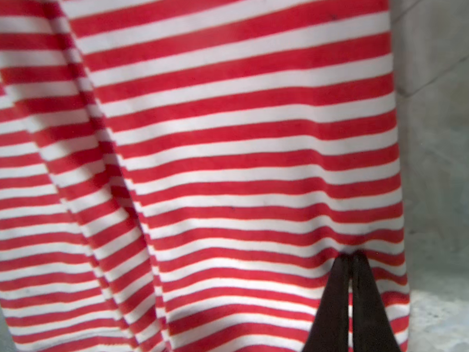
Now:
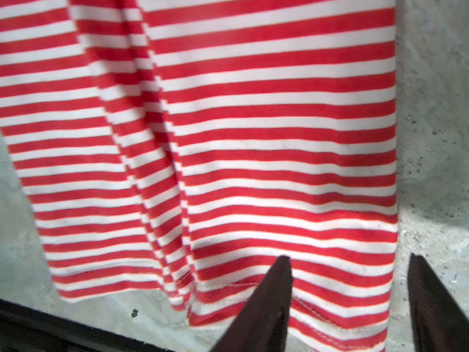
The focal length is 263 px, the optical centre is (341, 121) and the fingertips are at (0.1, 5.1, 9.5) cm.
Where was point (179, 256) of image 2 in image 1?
[152, 332]
